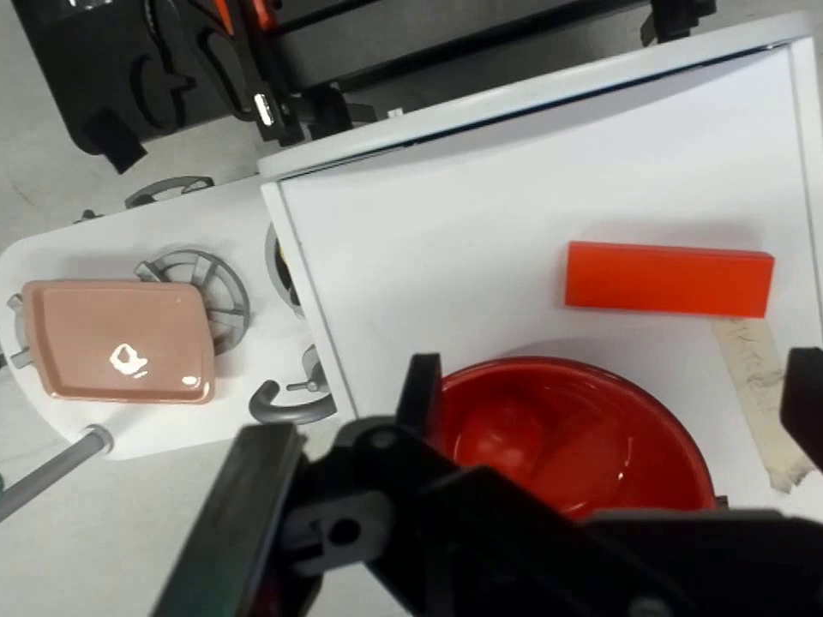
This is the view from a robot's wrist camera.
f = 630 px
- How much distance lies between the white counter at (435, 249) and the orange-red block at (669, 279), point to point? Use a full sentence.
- A straight line from the white counter to the orange-red block would be 4 inches long.
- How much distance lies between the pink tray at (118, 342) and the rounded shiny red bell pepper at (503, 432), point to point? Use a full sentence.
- A straight line from the pink tray to the rounded shiny red bell pepper would be 25 inches long.
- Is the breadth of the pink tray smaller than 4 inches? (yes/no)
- No.
